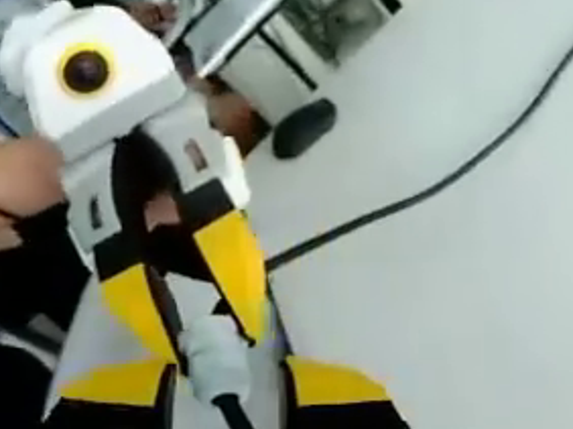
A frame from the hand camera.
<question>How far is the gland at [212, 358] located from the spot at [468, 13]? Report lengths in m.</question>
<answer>0.508m</answer>
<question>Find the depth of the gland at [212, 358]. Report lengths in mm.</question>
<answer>119mm</answer>
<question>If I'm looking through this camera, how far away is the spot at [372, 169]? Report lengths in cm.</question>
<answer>42.6cm</answer>
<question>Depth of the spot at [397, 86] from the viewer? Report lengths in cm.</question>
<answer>47.9cm</answer>
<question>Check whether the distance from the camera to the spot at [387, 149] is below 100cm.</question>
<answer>yes</answer>
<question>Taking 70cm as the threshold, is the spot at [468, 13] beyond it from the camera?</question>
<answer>no</answer>
